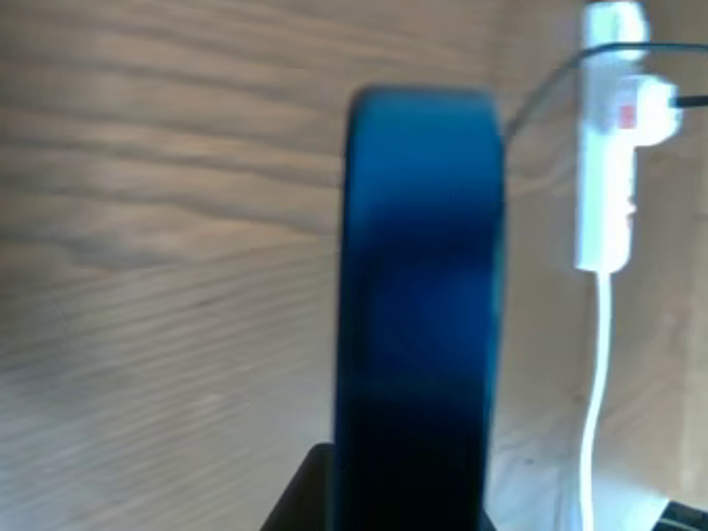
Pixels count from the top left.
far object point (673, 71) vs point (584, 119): Point (673, 71).
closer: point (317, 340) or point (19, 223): Point (19, 223).
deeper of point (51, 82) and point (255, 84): Point (255, 84).
